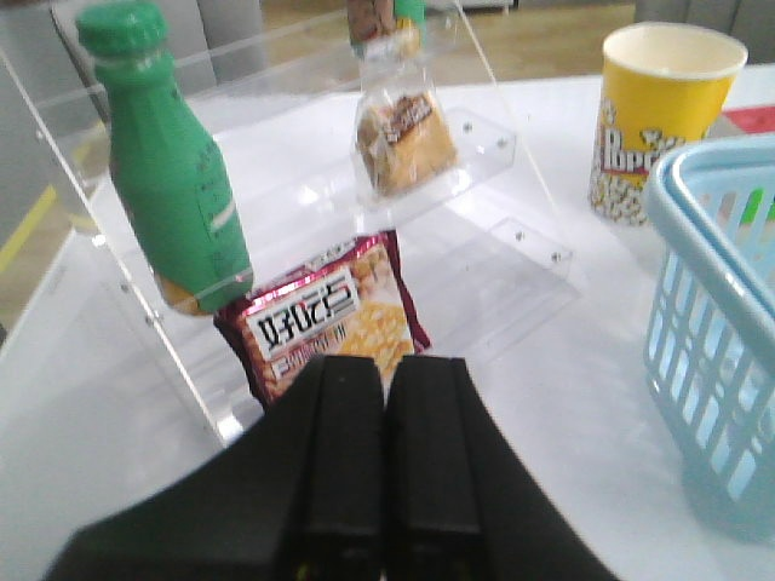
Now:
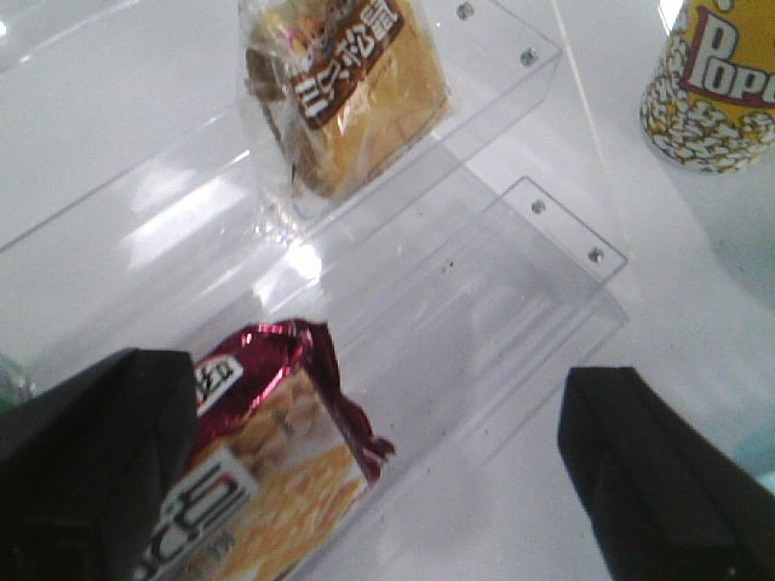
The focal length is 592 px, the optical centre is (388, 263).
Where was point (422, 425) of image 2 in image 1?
[448, 345]
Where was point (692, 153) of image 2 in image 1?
[619, 211]
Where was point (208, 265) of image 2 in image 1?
hidden
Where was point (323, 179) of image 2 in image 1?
[392, 179]
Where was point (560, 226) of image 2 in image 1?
[537, 252]
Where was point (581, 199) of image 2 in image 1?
[551, 239]
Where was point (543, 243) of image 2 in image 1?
[526, 260]
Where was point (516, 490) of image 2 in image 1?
[507, 375]
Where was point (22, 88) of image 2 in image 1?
hidden
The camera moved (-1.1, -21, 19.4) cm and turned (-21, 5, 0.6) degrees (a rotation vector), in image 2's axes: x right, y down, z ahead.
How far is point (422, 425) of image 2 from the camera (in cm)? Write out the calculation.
Match in image 1: (448, 345)
Lens distortion: small
With the camera's turn undone = (448, 345) rotated by (21, -5, -0.6) degrees = (396, 125)
Parallax in y = 125 - 425 = -300 px
Pixels from centre = 125 - 263 = -138 px
Depth = (focal length * move down - pixels from centre * move ahead) / parallax = (592 * (-21) - (-138) * 19.4) / (-300) = (-12432 - (-2677.2)) / (-300) = -9754.8 / (-300) = 32.5 cm
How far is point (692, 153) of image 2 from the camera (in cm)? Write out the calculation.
Match in image 1: (619, 211)
Lens distortion: small
With the camera's turn undone = (619, 211) rotated by (21, -5, -0.6) degrees = (580, -23)
Parallax in y = -23 - 153 = -176 px
Pixels from centre = -23 - 263 = -286 px
Depth = (focal length * move down - pixels from centre * move ahead) / parallax = (592 * (-21) - (-286) * 19.4) / (-176) = (-12432 - (-5548.4)) / (-176) = -6883.6 / (-176) = 39.1 cm
